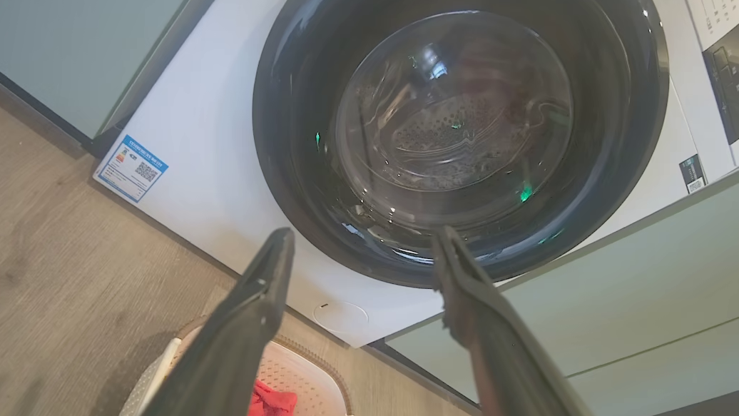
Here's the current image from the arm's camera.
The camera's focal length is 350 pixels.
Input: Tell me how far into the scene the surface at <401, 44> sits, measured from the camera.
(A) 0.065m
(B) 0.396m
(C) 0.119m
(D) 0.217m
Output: (B)
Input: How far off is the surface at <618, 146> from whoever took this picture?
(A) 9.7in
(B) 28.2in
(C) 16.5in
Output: (C)
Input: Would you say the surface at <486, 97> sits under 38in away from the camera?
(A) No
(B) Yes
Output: (B)
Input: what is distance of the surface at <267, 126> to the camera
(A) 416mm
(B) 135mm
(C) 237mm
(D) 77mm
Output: (A)
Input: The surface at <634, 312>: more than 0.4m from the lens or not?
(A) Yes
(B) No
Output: (A)
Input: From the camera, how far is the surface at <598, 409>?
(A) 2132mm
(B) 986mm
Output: (B)
